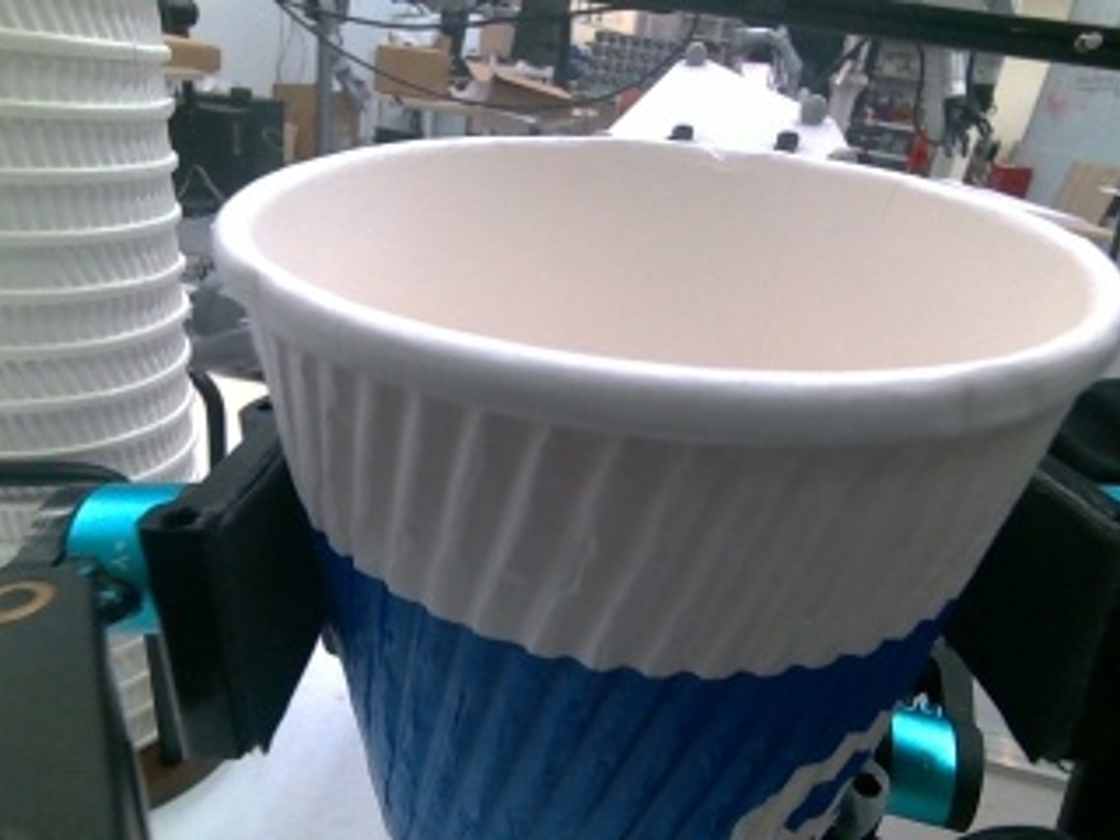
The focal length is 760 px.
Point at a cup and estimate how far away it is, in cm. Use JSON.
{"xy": [670, 411], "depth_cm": 4.6}
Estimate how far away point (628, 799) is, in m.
0.066
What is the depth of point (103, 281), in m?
0.197
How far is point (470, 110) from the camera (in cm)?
238.5
